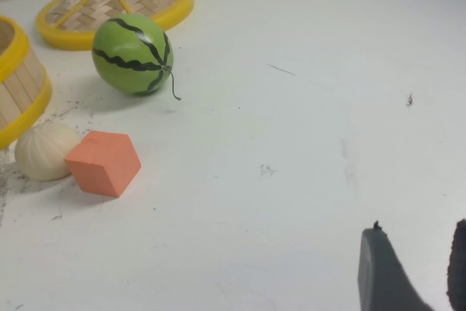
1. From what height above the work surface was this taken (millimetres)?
219 mm
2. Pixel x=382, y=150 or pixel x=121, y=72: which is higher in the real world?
pixel x=121, y=72
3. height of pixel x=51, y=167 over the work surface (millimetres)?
18 mm
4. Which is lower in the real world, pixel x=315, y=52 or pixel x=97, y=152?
pixel x=315, y=52
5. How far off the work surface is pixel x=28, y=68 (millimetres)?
44 mm
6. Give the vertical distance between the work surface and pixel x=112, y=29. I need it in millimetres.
73 mm
